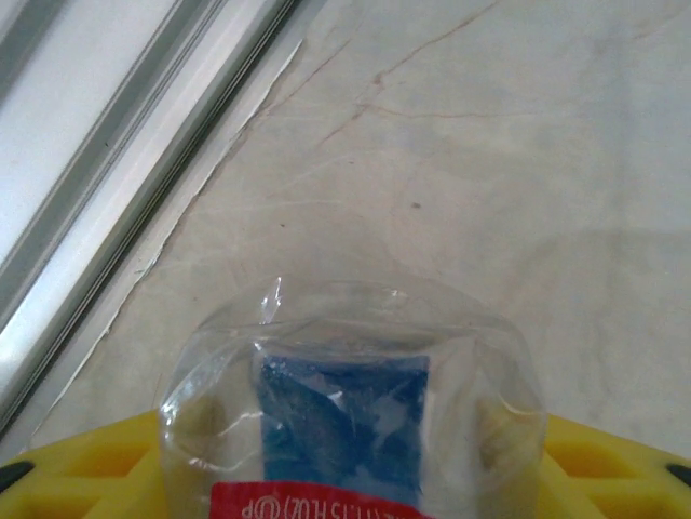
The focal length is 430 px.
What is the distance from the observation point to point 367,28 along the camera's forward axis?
0.11 metres

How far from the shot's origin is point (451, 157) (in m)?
0.12

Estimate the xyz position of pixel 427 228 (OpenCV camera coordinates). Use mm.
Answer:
(26, -10, 126)

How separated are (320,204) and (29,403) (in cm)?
10.1

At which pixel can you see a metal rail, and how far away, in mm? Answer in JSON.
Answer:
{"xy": [97, 162], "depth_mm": 110}

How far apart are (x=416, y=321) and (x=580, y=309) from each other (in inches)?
2.25

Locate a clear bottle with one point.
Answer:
(346, 357)

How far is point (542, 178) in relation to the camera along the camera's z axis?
12.8cm

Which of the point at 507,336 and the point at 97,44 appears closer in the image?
the point at 97,44

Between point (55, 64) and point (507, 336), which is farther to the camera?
point (507, 336)

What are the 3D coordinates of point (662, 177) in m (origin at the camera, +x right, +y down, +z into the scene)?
(0.102, -0.026, 0.133)

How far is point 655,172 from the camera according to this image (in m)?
0.13

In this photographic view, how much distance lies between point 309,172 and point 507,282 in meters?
0.07

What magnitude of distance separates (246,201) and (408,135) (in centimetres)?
4.9

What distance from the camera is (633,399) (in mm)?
147

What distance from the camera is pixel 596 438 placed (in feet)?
0.23

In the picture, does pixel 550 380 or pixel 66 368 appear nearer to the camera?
pixel 66 368

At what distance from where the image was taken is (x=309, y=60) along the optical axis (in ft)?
0.37

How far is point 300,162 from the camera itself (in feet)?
0.39
